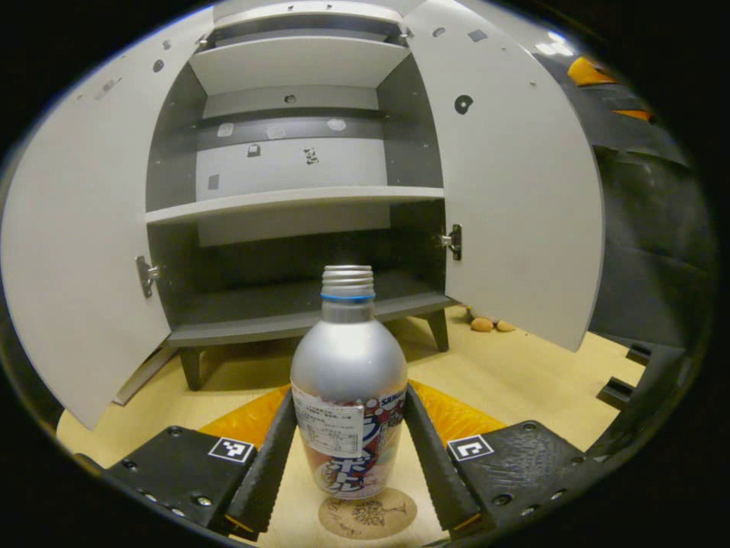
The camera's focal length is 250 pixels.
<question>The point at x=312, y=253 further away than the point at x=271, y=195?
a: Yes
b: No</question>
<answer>a</answer>
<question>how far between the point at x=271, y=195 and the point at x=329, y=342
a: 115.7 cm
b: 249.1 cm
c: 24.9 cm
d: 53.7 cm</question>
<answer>c</answer>
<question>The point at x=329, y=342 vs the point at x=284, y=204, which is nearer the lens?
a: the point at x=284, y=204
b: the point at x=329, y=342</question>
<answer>b</answer>
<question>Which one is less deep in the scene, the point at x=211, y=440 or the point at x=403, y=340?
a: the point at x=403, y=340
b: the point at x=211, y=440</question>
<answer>b</answer>
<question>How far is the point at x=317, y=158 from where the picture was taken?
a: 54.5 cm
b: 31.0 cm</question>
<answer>a</answer>
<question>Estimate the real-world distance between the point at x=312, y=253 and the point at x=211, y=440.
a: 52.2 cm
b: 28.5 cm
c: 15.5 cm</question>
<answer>a</answer>
